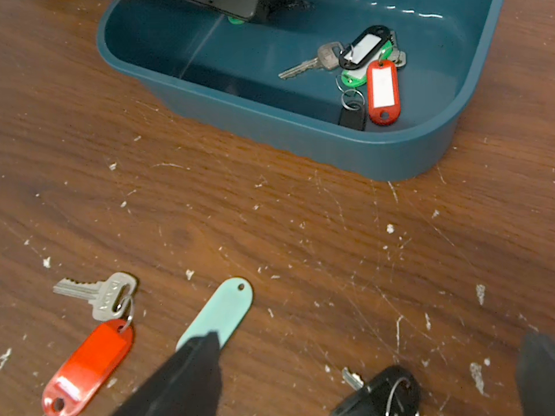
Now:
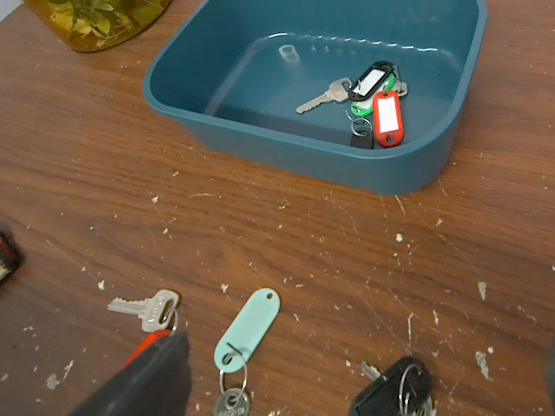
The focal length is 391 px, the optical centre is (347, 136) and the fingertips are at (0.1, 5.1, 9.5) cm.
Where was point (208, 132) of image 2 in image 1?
[174, 96]
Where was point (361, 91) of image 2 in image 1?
[354, 58]
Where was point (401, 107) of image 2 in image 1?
[399, 80]
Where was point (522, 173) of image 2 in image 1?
[530, 164]
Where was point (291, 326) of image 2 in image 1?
[264, 322]
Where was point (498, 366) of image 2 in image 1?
[495, 381]
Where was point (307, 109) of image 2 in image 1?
[290, 74]
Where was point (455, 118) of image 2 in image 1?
[466, 103]
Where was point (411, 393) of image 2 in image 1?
[398, 408]
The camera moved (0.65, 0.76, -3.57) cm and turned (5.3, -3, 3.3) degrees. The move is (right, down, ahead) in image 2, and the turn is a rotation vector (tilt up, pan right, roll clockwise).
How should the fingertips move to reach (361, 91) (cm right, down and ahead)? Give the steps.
Same point in image 1: (354, 58)
Lens distortion: small
With the camera's turn undone = (354, 58) rotated by (-5.3, 3, -3.3) degrees = (371, 94)
Disparity in x = 371 - 361 = 10 px
Pixels from centre = 371 - 347 = 24 px
Depth = (focal length × move right - pixels from centre × move ahead) / disparity = (391 × 0.65 - 24 × (-3.57)) / 10 = (254.15 - (-85.68)) / 10 = 339.83 / 10 = 34.0 cm
Right of the camera ≈ 1.2 cm
Down from the camera ≈ -3.7 cm
Offset = (right, down, depth) - fingertips = (1.2, -3.7, 34.0) - (0.1, 5.1, 9.5) = (1.1, -8.8, 24.5) cm
Between the fingers? no
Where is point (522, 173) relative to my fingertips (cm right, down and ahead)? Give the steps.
Same point in image 1: (530, 164)
Lens distortion: small
With the camera's turn undone = (530, 164) rotated by (-5.3, 3, -3.3) degrees = (560, 190)
Disparity in x = 560 - 522 = 38 px
Pixels from centre = 560 - 347 = 213 px
Depth = (focal length × move right - pixels from centre × move ahead) / disparity = (391 × 0.65 - 213 × (-3.57)) / 38 = (254.15 - (-760.41)) / 38 = 1014.56 / 38 = 26.7 cm
Right of the camera = (x - centre x) × depth / focal length = (522 - 347) × 26.7 / 391 = 12.0 cm
Down from the camera = (y - centre y) × depth / focal length = (173 - 136) × 26.7 / 391 = 2.5 cm
Offset = (right, down, depth) - fingertips = (12.0, 2.5, 26.7) - (0.1, 5.1, 9.5) = (11.9, -2.6, 17.2) cm
Between the fingers? no
